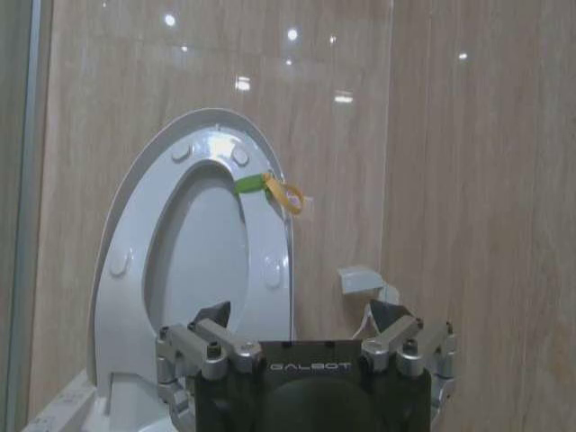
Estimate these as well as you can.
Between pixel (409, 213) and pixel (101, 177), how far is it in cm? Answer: approximately 90.9 cm
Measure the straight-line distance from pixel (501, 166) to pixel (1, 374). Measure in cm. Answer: approximately 127.0 cm
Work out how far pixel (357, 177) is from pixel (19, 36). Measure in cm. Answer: approximately 104.2 cm
